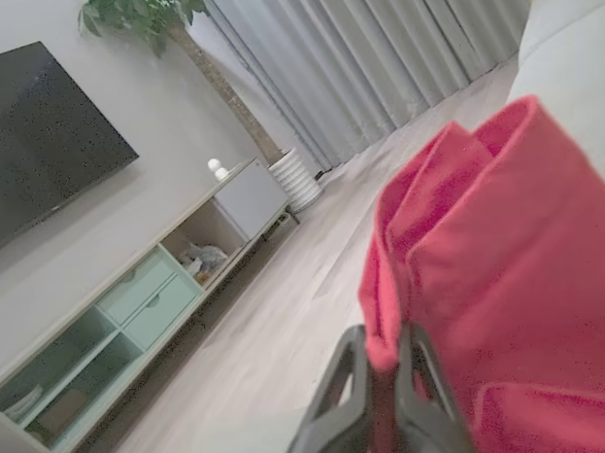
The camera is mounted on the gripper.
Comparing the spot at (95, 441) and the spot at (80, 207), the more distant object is the spot at (80, 207).
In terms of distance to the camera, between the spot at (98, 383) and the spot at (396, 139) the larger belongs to the spot at (396, 139).
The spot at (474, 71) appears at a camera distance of 3.46 metres.
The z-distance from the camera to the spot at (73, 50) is 3.09 metres.
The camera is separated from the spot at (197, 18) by 3.95 metres.
